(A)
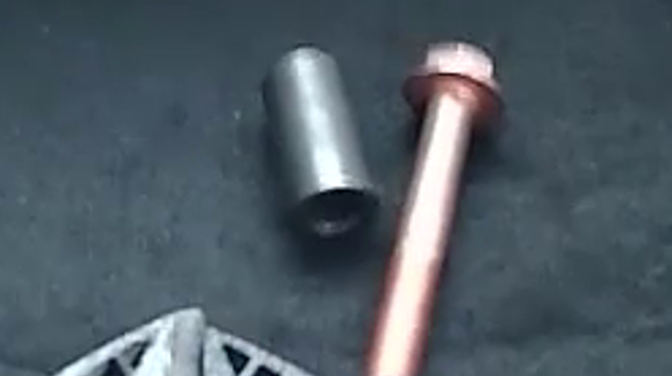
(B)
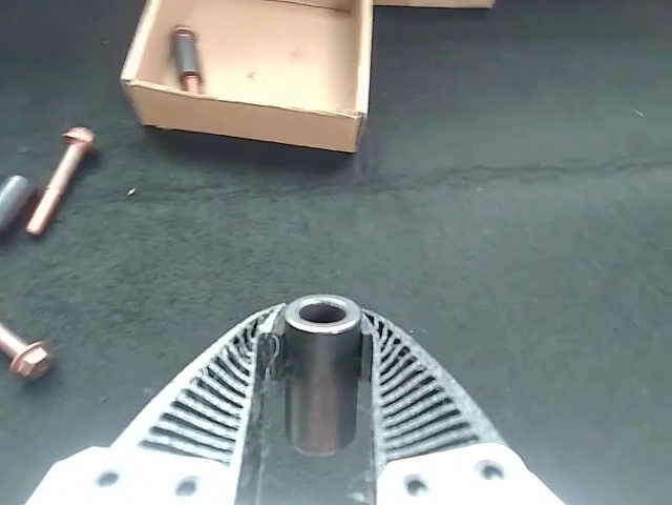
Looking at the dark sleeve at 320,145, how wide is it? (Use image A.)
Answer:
Best guess: 1.8 centimeters.
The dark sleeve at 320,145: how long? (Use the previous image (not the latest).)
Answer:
Around 3.9 centimeters, longest side.
